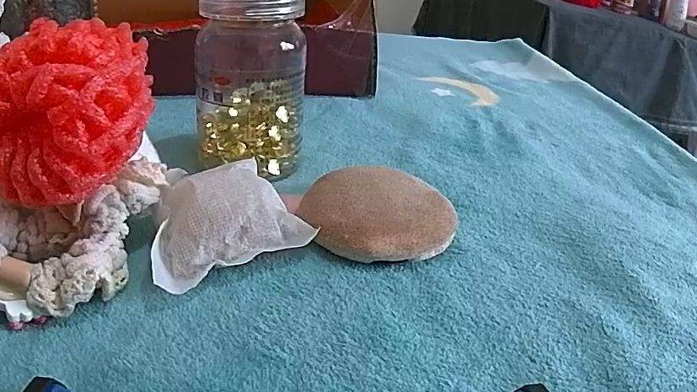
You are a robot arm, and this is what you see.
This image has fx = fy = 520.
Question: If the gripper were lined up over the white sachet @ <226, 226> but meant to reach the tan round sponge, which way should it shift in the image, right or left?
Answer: Right

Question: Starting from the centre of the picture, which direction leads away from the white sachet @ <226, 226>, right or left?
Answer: Right

